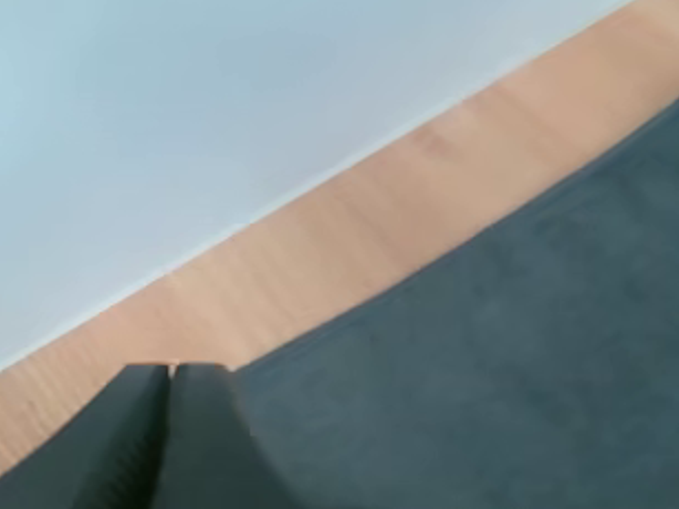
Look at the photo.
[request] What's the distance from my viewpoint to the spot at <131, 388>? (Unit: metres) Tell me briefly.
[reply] It's roughly 0.112 m from the lens.
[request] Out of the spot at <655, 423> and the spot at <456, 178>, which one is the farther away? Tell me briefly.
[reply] It's the spot at <456, 178>.
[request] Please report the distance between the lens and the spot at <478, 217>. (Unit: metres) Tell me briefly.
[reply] Roughly 0.367 m.
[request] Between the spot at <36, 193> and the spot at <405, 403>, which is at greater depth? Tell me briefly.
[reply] Farther: the spot at <405, 403>
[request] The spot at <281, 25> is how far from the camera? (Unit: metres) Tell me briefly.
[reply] 0.287 m, roughly.
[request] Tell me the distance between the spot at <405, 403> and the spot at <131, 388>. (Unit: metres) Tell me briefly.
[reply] It's about 0.222 m.
